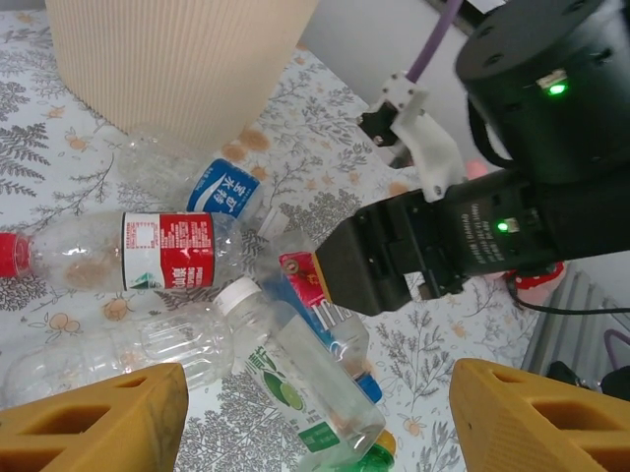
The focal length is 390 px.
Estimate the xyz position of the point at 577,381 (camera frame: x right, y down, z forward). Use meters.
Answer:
(0.328, 0.179, 0.472)

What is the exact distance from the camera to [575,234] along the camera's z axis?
176mm

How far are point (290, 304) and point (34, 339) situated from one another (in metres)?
0.19

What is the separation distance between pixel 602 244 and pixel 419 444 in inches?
10.36

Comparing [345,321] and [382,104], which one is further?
[345,321]

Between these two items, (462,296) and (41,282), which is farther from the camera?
(462,296)

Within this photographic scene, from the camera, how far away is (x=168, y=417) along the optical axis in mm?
84

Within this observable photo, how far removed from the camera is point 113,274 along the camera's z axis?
28.3cm

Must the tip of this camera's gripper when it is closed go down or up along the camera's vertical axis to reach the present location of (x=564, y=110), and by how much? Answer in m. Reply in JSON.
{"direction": "up", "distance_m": 0.079}

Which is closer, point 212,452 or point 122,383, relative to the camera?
point 122,383

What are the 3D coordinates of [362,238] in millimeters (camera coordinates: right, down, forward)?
(31, 1, 229)

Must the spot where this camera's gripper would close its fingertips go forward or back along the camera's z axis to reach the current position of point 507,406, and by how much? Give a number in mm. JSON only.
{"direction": "back", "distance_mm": 26}

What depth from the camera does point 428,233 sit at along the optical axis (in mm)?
217

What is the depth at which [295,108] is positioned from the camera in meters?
0.56

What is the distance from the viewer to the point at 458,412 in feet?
0.30

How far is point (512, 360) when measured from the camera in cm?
46.6

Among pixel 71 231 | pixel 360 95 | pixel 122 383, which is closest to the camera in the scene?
pixel 122 383

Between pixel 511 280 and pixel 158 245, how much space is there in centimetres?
46.3

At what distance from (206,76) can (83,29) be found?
11.5 cm

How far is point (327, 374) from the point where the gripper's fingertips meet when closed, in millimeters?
204

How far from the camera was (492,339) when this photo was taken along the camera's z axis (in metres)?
0.47

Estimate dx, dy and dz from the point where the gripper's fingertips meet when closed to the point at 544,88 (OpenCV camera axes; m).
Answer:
(0.078, -0.085, 0.037)

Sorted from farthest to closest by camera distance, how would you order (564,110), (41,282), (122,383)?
(41,282) → (564,110) → (122,383)

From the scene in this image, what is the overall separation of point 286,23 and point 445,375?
0.39m

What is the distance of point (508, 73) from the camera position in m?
0.13

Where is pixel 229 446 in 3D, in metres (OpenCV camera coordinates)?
(-0.061, 0.158, 0.288)

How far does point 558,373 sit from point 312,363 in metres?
0.36
